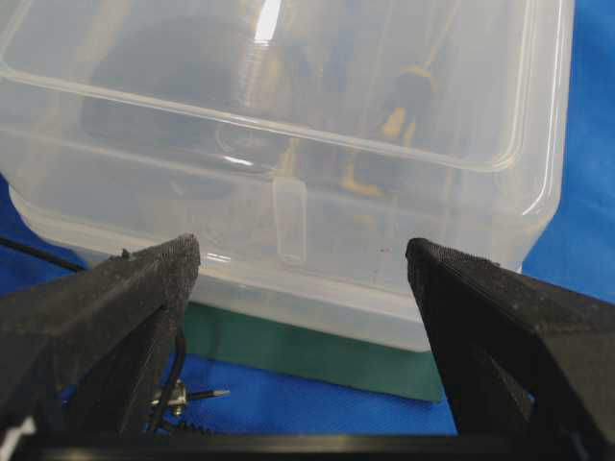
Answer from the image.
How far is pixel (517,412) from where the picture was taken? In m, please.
The camera is 0.123 m from pixel (517,412).
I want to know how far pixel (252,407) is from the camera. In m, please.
0.264 m, roughly.
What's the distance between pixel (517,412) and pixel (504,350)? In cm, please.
~2.8 cm
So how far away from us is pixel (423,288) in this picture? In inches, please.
5.9 in, roughly.
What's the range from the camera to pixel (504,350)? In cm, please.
Approximately 10.3 cm.
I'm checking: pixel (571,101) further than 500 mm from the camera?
no
